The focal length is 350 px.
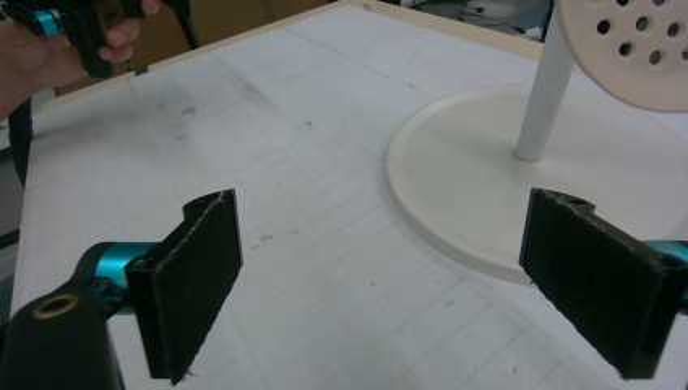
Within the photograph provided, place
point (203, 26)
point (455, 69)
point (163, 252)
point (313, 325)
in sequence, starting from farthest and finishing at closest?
point (203, 26) > point (455, 69) > point (313, 325) > point (163, 252)

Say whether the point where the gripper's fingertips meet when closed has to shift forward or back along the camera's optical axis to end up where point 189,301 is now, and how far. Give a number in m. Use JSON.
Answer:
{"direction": "back", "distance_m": 0.037}

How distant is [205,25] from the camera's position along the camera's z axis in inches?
65.15

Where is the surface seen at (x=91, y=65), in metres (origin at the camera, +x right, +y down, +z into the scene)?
(-0.250, -0.128, 0.348)

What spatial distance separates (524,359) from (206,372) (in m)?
0.155

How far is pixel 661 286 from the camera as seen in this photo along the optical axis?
0.063 m

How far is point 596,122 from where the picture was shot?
0.855 feet

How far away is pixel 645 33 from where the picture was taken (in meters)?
0.173

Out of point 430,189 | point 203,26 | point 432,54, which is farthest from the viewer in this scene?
point 203,26

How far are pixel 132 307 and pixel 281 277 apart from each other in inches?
5.97

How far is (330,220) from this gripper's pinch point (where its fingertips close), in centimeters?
13.6

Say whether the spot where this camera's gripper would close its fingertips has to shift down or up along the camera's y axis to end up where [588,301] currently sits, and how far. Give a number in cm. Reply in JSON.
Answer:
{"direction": "down", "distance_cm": 1.8}

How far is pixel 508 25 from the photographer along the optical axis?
195.8cm

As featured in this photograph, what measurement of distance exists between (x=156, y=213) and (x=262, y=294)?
130 mm

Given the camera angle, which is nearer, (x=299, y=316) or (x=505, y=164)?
(x=299, y=316)

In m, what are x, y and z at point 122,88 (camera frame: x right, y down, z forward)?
(-0.309, -0.148, 0.490)

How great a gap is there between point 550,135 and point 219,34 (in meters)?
1.798

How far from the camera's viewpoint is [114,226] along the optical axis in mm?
274

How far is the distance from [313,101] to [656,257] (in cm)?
34.7

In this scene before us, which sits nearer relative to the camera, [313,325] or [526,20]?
[313,325]

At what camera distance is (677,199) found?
7.80 inches

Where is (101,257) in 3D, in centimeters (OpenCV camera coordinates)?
(-5.1, 1.3, 7.4)

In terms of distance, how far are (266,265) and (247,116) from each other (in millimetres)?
207

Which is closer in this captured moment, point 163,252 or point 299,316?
point 163,252

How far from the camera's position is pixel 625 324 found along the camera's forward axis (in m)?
0.070

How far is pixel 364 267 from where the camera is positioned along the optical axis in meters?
0.214

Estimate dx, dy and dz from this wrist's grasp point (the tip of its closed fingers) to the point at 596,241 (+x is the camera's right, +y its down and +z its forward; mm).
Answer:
(47, 4, -36)
